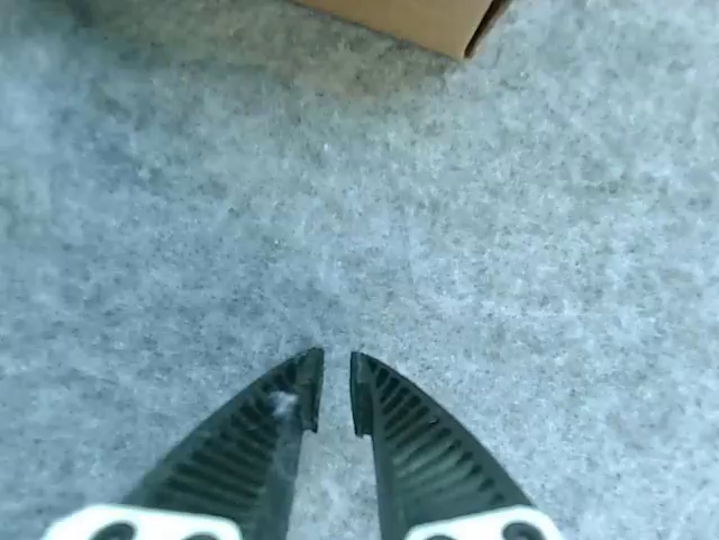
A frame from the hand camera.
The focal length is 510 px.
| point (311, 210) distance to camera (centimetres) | 13.6 |
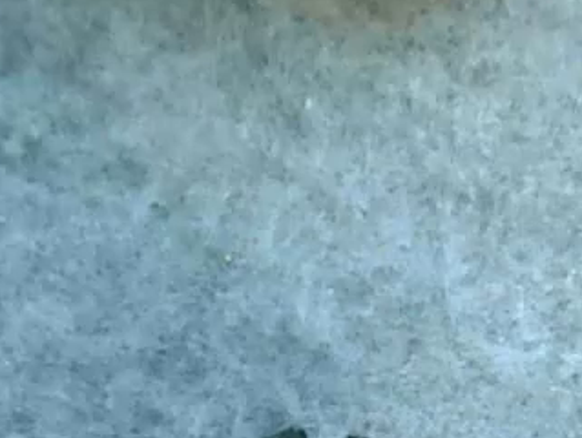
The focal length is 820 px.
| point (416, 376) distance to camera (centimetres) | 13.2 |
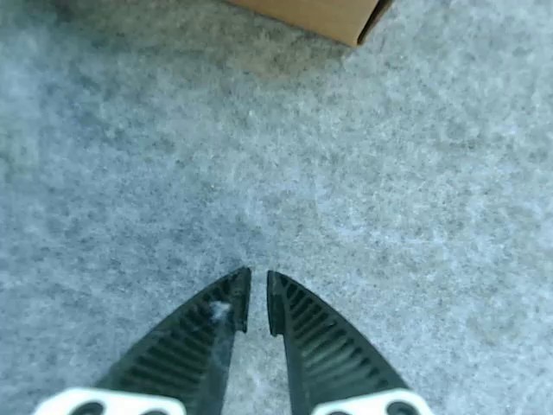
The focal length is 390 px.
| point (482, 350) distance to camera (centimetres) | 14.0 |
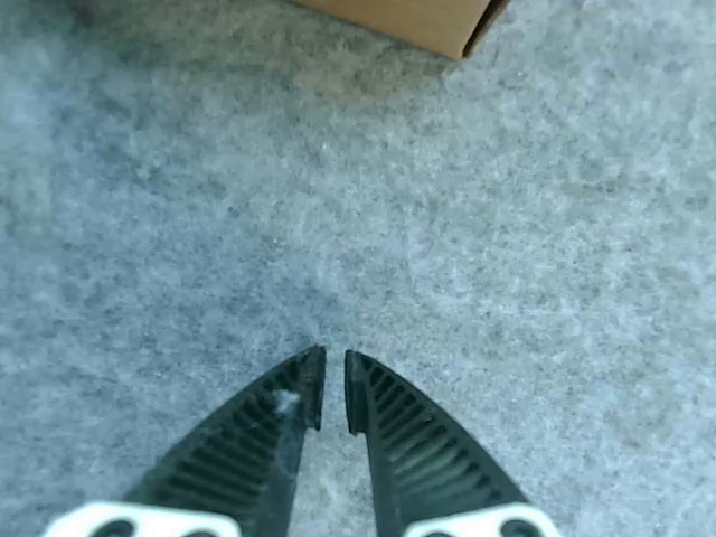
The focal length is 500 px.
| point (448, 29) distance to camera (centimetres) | 13.4 |
